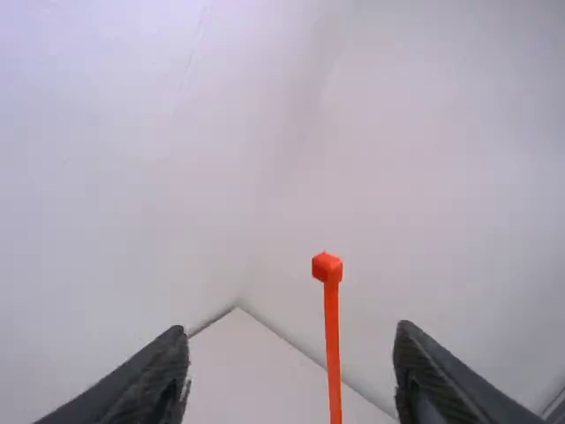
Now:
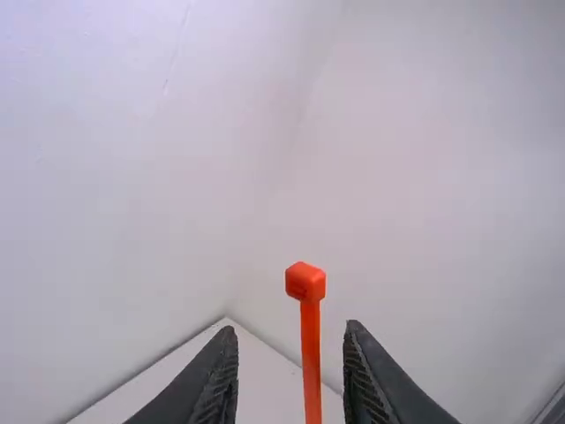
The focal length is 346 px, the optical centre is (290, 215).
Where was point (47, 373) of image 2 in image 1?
[71, 357]
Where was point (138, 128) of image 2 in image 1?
[156, 126]
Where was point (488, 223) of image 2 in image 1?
[500, 220]
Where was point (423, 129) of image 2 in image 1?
[436, 126]
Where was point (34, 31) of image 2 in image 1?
[63, 37]
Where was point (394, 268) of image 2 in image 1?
[404, 263]
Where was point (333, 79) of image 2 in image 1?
[347, 75]
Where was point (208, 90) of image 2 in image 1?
[224, 88]
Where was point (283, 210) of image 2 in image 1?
[296, 205]
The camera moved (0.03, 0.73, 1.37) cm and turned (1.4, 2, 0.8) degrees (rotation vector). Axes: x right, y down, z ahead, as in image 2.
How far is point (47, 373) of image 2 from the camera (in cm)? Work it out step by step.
Same point in image 1: (71, 357)
Lens distortion: small
Without the rotation = (71, 357) rotated by (-1.4, -2, -0.8) degrees = (53, 374)
Parallax in x = 53 − 47 = 6 px, too small to triangulate
Estimated depth ≈ 52.6 cm
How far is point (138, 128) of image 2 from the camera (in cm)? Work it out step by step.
Same point in image 1: (156, 126)
Lens distortion: small
Without the rotation = (156, 126) rotated by (-1.4, -2, -0.8) degrees = (142, 136)
Parallax in y = 136 − 128 = 8 px, too small to triangulate
Estimated depth ≈ 46.4 cm
